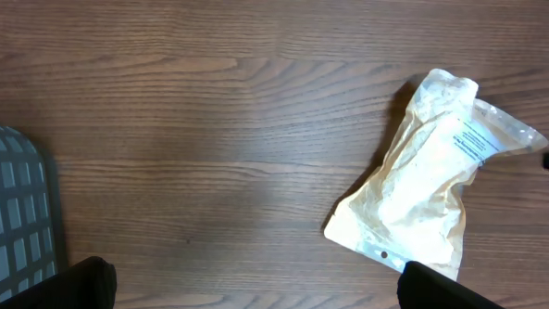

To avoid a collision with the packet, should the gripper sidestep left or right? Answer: left
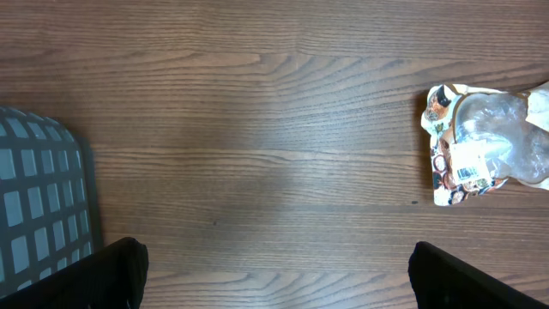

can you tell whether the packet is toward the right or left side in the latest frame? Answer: right
